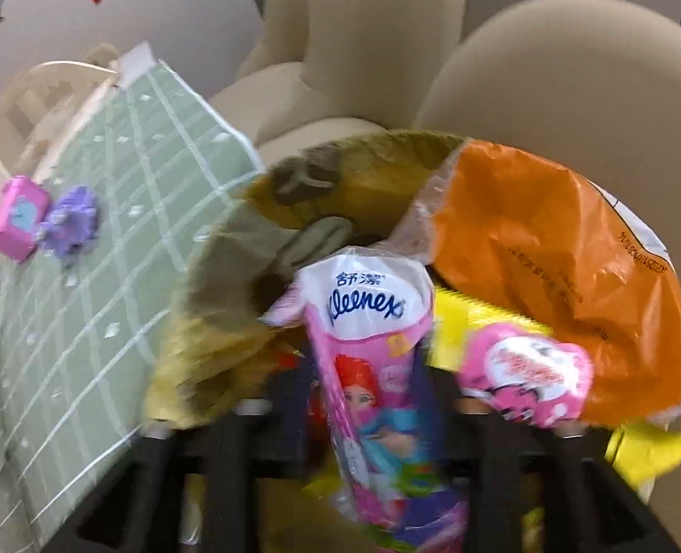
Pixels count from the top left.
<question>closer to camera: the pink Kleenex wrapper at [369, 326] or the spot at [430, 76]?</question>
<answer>The pink Kleenex wrapper at [369, 326] is in front.</answer>
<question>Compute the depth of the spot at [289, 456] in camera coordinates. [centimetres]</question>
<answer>Its depth is about 6.4 cm.</answer>
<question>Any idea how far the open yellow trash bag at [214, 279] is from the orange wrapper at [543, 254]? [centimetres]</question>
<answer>Looks like 12.5 cm.</answer>
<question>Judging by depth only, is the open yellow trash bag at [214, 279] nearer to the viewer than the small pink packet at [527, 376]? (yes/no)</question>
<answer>no</answer>
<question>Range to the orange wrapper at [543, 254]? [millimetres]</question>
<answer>Approximately 101 mm.</answer>
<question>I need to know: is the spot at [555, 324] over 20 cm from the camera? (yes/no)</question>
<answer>no</answer>
